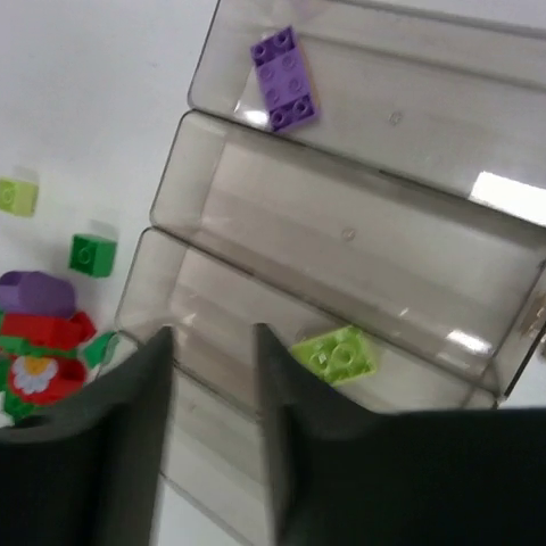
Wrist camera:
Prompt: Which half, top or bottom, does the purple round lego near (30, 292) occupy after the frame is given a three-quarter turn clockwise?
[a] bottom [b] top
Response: [a]

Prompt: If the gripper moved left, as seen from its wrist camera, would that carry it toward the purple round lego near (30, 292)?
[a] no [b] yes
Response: [b]

